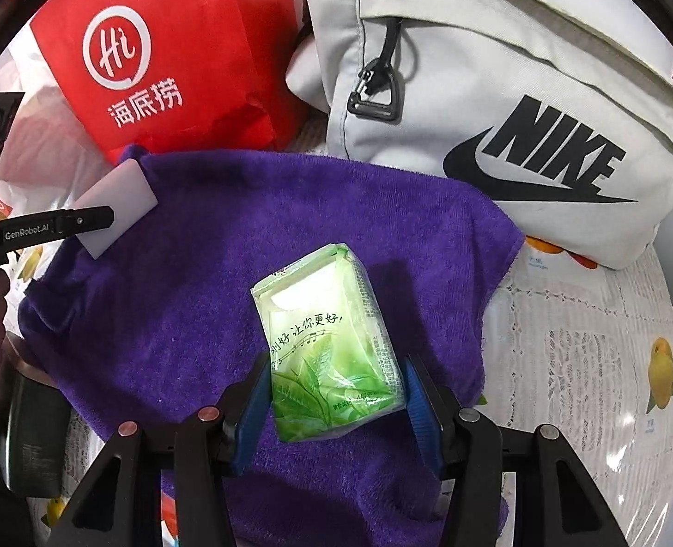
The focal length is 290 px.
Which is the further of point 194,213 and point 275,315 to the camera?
point 194,213

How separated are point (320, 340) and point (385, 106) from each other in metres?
0.13

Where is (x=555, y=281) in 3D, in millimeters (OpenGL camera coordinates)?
(152, -4, -156)

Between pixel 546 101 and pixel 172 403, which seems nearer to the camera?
pixel 546 101

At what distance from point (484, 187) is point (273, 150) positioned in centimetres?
17.1

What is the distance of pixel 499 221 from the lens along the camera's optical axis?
0.455ft

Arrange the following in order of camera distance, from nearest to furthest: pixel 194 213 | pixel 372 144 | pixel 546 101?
pixel 546 101 < pixel 372 144 < pixel 194 213

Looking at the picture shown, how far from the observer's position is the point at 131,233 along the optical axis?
0.21m

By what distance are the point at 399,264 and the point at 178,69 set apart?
0.21 m

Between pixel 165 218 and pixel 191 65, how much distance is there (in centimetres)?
13.0

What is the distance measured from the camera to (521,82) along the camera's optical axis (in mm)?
98

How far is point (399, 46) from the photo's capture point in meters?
0.12

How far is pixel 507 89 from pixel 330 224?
0.448 feet

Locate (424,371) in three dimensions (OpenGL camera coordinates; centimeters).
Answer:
(3.2, -3.5, -9.6)

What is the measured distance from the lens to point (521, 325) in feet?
0.47

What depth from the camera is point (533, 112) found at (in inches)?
4.11

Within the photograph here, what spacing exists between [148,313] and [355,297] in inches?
5.89

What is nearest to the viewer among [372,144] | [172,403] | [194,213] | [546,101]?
[546,101]

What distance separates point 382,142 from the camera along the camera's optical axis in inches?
6.31

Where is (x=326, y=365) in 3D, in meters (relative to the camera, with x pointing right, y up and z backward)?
(-0.004, -0.035, -0.104)

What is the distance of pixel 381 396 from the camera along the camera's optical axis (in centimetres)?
9.6

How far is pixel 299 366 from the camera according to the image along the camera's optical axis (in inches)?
4.19

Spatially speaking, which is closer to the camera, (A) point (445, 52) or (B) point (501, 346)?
(A) point (445, 52)
